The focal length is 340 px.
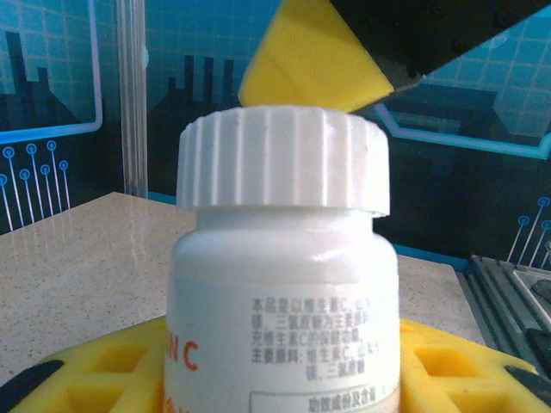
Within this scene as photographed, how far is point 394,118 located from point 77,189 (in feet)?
2.009

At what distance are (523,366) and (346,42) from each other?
0.366 ft

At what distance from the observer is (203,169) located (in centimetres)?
5.1

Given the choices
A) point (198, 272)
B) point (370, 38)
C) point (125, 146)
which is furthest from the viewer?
point (125, 146)

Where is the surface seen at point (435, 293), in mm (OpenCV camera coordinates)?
(238, 131, 497)

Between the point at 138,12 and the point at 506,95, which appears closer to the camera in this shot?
the point at 506,95

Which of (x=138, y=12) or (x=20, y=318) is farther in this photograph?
(x=138, y=12)

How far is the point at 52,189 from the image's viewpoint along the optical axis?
593mm

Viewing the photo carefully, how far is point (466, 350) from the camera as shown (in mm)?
68

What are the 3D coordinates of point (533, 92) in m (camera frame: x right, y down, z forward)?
(0.412, -0.181, 0.529)

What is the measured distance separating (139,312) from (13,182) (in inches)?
13.04

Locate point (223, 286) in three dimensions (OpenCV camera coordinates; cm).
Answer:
(-0.7, 1.1, 4.6)

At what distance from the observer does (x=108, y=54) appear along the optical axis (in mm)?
649

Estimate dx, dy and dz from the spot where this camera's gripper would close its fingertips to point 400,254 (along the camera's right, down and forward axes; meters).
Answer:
(0.243, 0.060, 0.558)

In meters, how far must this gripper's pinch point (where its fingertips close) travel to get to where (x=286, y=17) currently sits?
0.101

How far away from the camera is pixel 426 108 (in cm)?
57.7

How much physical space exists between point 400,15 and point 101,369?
14.8 cm

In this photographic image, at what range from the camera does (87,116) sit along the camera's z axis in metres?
0.636

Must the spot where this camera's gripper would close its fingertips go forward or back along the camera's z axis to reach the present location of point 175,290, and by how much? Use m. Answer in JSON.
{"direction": "back", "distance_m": 0.041}

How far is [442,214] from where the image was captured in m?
0.621

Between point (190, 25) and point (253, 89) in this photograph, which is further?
point (190, 25)

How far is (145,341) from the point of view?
0.238 ft

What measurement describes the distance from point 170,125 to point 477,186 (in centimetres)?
61.9

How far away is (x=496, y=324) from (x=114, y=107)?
78.0 centimetres

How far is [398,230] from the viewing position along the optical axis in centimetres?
65.4

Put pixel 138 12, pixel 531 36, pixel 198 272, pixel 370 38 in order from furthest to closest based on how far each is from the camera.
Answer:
pixel 138 12
pixel 531 36
pixel 370 38
pixel 198 272

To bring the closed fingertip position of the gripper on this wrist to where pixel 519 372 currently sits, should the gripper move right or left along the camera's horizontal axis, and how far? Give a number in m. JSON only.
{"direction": "right", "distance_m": 0.044}
